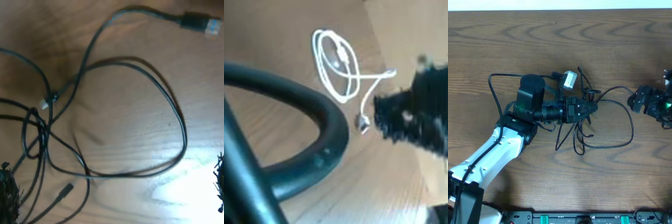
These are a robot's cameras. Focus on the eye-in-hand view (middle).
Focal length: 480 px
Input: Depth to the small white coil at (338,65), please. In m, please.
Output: Around 0.669 m.
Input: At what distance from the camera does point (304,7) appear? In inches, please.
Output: Approximately 24.1 in.
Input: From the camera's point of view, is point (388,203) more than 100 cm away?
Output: Nope
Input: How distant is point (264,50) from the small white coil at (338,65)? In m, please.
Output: Around 0.194 m, point to point.
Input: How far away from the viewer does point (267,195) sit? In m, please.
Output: It's roughly 0.063 m from the lens.
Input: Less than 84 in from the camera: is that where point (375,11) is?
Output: Yep
